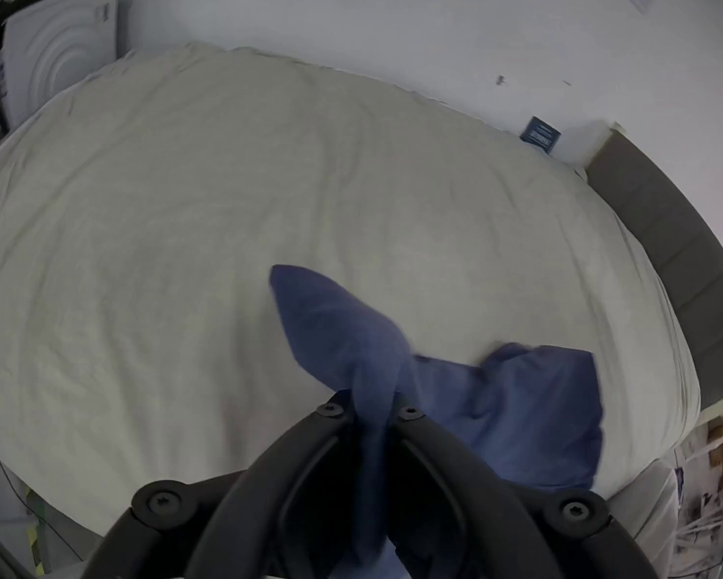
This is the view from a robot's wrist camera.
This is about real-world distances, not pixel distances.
From the point at (217, 370) to the point at (155, 142) it is 0.362 metres.
The camera sees the point at (351, 187) at a depth of 0.363 metres.
Relative to the camera, the point at (293, 99) sits at a depth of 0.480 metres.
The depth of the point at (278, 35) is 0.695 metres.
From the viewpoint of this photo, the point at (217, 370) is 0.205 metres away.
From the lens, the point at (193, 253) is about 0.249 metres away.
Looking through the camera, the point at (155, 142) is about 0.309 metres away.
The camera is separated from the point at (276, 195) by 0.319 metres.
